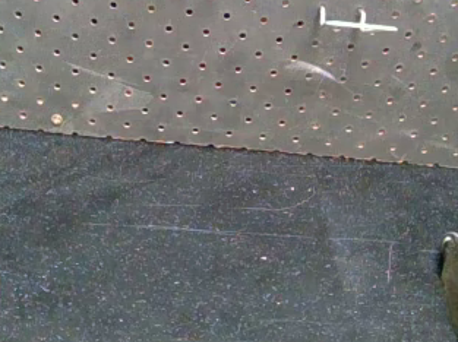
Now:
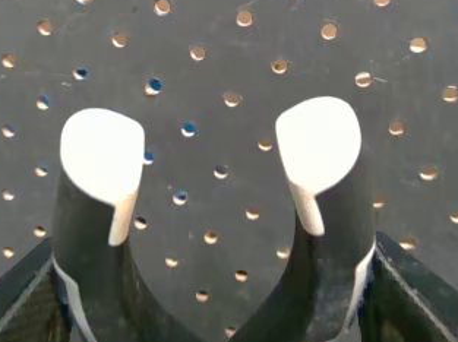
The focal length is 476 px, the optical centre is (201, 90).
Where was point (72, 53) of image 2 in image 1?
out of view
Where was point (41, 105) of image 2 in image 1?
out of view
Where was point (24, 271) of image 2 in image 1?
on the gripper
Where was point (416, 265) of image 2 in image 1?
on the gripper
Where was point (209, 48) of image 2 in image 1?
out of view
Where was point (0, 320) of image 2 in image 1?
on the gripper
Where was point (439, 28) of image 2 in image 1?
out of view
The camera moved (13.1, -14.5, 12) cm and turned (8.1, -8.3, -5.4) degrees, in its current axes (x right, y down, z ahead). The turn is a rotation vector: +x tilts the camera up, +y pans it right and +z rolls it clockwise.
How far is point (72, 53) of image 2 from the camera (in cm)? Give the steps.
Same point in image 1: out of view, so can't triangulate
Depth ~ 16.6 cm
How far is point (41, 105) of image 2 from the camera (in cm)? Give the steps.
Same point in image 1: out of view, so can't triangulate
Depth ~ 17.4 cm
